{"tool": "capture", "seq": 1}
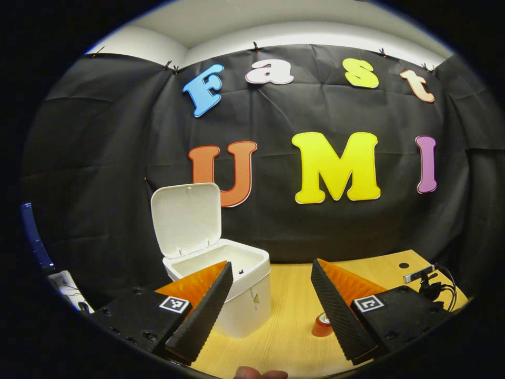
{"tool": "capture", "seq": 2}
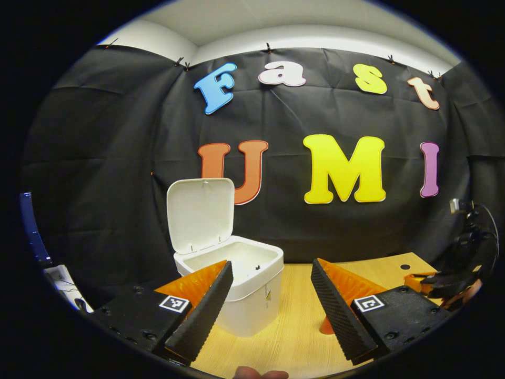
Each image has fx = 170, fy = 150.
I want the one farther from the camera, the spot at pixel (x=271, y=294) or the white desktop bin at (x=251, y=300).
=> the spot at pixel (x=271, y=294)
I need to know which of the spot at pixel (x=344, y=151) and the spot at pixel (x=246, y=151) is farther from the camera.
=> the spot at pixel (x=246, y=151)
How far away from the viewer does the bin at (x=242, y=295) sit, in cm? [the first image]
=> around 26.2 centimeters
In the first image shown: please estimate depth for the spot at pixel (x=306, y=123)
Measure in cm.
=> around 59.8 centimeters
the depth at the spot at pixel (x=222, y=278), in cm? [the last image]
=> around 11.4 centimeters
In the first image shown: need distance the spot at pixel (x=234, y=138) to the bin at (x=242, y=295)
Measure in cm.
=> around 63.3 centimeters
